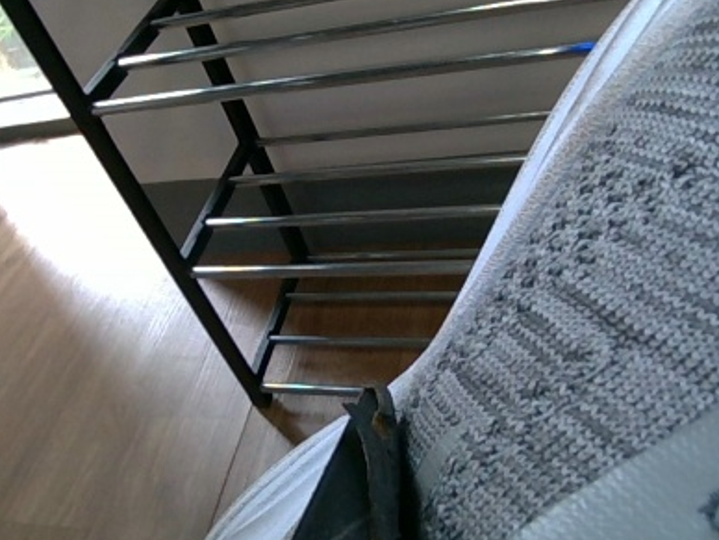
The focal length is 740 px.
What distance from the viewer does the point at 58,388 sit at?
0.828 meters

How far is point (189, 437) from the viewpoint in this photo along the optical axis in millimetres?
731

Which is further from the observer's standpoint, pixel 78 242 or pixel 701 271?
pixel 78 242

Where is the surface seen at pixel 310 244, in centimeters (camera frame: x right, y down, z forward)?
(-5.3, -2.8, 79.5)

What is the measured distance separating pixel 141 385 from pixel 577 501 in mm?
780

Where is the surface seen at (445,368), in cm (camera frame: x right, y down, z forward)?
(1.1, 1.2, 9.5)

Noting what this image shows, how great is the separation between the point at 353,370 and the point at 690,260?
0.660 metres

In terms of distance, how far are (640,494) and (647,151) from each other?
0.040 metres

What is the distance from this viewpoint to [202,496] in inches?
26.68

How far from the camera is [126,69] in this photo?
484 mm

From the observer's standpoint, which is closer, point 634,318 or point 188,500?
point 634,318

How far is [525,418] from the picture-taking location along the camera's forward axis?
7.8cm

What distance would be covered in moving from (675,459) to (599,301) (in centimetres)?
1.8

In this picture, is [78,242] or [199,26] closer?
[199,26]

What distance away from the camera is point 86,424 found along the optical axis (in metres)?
0.778

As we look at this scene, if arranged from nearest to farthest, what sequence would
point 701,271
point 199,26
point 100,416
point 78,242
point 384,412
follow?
point 701,271 → point 384,412 → point 199,26 → point 100,416 → point 78,242

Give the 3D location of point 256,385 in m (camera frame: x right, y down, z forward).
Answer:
(-0.097, 0.108, 0.697)

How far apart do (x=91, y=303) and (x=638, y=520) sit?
3.075 feet

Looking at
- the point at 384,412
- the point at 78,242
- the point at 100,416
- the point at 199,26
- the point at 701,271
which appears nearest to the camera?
the point at 701,271

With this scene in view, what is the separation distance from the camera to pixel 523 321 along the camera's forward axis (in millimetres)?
86

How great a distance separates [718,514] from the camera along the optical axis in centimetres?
6.5

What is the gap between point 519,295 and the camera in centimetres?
9.0
